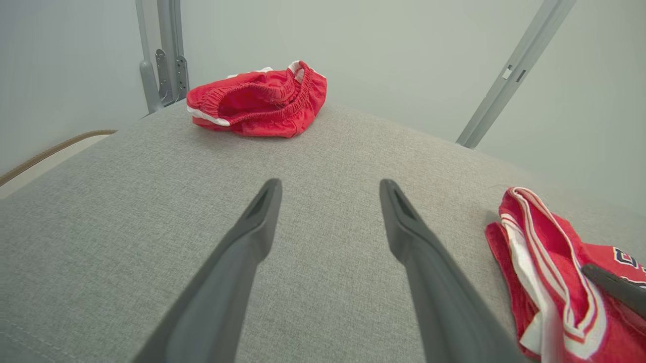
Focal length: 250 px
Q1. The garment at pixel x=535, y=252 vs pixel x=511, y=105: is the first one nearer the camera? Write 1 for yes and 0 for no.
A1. 1

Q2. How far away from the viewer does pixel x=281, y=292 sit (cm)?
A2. 17.9

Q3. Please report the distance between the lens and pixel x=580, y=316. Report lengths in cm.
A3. 17.2

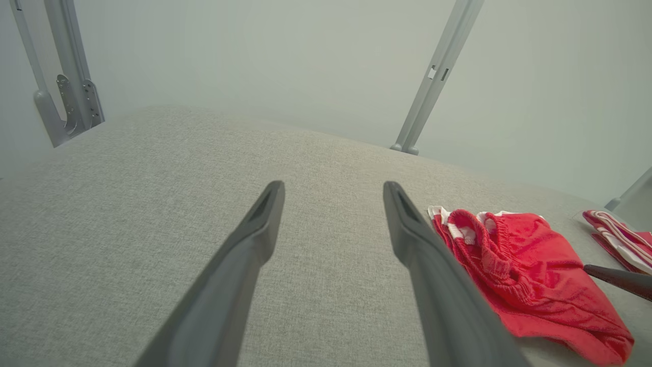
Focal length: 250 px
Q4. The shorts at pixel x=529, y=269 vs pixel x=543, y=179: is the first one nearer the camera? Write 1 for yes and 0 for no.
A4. 1

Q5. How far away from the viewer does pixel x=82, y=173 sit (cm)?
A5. 25.0

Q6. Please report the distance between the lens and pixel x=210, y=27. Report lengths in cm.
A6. 61.2

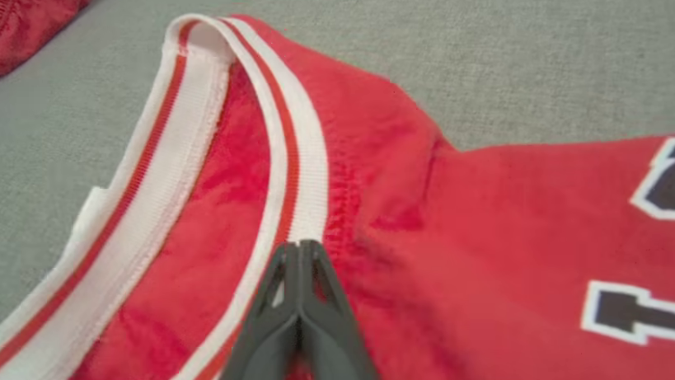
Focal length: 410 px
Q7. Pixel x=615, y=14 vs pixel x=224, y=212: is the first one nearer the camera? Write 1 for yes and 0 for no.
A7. 0

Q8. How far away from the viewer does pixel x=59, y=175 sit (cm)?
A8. 19.1

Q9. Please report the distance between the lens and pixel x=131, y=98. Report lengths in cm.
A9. 21.6

